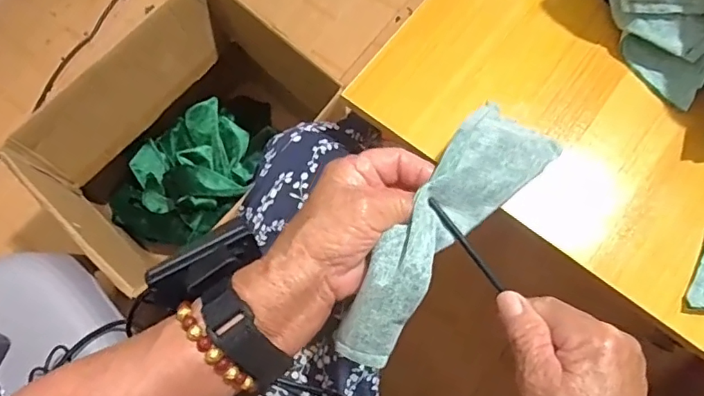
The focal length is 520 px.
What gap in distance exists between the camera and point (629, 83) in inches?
14.90

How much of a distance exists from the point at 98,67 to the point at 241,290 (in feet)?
1.628

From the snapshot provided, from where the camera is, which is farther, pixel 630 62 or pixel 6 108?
pixel 6 108

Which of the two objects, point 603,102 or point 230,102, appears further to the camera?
point 230,102

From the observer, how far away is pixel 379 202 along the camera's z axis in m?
0.312

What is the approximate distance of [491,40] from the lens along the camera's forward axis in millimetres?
393

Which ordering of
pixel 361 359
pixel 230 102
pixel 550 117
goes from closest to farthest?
1. pixel 361 359
2. pixel 550 117
3. pixel 230 102

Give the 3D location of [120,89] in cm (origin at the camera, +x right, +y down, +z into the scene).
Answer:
(-31.1, -14.5, 69.1)

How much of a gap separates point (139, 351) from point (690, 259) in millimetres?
351

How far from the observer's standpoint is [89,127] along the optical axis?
68.9 cm

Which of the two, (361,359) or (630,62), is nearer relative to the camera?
(361,359)

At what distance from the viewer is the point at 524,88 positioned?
382 mm

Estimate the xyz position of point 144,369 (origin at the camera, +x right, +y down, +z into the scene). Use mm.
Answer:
(-114, 94, 283)

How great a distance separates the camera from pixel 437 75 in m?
0.390

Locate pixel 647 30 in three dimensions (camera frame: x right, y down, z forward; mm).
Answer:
(210, -119, 366)

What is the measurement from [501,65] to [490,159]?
9.9 centimetres

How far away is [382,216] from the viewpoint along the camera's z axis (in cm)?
31.3

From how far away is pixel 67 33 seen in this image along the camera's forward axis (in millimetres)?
940

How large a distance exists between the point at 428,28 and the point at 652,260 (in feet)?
0.757

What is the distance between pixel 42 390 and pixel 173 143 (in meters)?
0.580

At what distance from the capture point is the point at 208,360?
0.288 metres

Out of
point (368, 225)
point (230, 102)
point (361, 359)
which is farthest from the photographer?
point (230, 102)
